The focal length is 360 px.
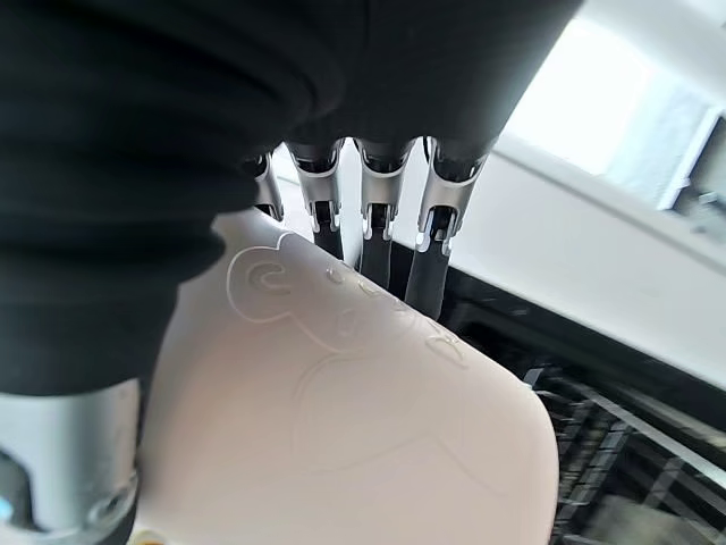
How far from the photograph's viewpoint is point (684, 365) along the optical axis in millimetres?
346

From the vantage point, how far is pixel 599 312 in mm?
327

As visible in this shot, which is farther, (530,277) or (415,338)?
(530,277)

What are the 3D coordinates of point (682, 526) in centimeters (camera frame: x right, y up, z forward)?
(36.1, -25.7, 37.5)

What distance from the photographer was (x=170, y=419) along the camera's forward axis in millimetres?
72

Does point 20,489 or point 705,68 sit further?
point 705,68

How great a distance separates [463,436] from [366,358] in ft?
0.094

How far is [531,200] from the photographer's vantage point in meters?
0.302

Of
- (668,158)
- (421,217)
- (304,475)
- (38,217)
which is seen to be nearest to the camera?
(38,217)

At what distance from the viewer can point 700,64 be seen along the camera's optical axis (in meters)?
0.338

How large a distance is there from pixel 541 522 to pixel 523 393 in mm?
30

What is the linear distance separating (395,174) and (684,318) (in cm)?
36.9

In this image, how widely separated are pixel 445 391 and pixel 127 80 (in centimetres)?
8.2

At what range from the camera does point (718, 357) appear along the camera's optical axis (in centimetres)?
34.8

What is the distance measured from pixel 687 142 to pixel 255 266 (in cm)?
121.4

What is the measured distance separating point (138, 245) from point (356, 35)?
41 millimetres

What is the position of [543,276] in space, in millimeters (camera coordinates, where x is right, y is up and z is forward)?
(173, 11, 315)

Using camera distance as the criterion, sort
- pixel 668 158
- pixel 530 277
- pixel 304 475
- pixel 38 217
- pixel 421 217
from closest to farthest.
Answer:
pixel 38 217 → pixel 304 475 → pixel 421 217 → pixel 530 277 → pixel 668 158

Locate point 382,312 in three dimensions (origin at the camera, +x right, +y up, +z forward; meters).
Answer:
(0.009, -0.006, 0.093)

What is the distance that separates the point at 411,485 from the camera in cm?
7.7

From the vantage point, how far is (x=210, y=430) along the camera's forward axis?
72 millimetres

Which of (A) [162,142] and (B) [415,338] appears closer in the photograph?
(A) [162,142]

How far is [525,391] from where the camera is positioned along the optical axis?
0.096m
